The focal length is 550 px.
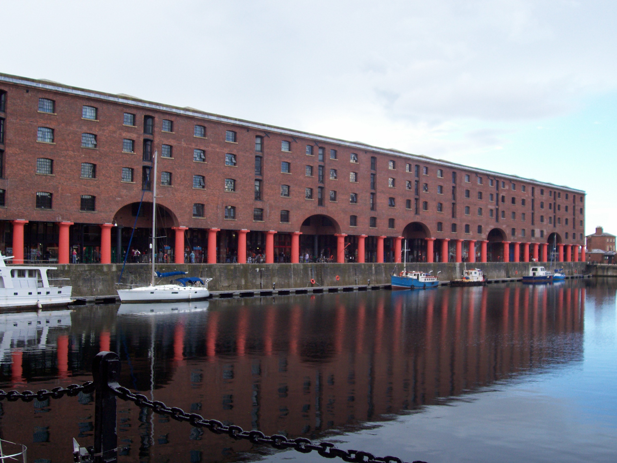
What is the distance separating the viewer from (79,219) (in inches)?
1747

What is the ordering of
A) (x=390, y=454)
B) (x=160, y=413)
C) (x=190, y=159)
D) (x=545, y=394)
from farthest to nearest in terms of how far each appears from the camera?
1. (x=190, y=159)
2. (x=545, y=394)
3. (x=390, y=454)
4. (x=160, y=413)

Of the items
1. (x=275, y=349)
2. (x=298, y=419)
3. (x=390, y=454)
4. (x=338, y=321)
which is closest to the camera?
(x=390, y=454)

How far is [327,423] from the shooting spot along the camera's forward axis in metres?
13.8

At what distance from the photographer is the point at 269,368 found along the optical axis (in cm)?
2044

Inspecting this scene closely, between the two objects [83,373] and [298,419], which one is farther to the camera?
[83,373]

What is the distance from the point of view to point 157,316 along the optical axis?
3631 cm

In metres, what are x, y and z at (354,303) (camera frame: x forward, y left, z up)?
(46.78, -3.92, -6.10)

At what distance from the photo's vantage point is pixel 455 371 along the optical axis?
67.7 feet

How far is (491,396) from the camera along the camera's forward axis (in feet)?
55.8

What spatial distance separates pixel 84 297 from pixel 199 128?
19112 millimetres

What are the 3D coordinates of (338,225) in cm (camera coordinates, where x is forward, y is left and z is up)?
(6262, -344, 64)

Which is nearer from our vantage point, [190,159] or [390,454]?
[390,454]

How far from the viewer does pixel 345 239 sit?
67.8 metres

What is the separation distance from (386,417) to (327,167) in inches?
1924

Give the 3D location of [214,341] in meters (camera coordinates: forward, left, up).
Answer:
(26.61, 4.55, -5.30)

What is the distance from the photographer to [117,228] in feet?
161

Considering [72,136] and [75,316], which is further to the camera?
[72,136]

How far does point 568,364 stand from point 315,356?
10.4m

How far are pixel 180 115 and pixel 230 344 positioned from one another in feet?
99.4

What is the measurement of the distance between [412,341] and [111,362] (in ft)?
78.6

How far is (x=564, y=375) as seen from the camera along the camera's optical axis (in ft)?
67.1

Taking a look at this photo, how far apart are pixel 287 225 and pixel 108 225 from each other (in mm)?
18605
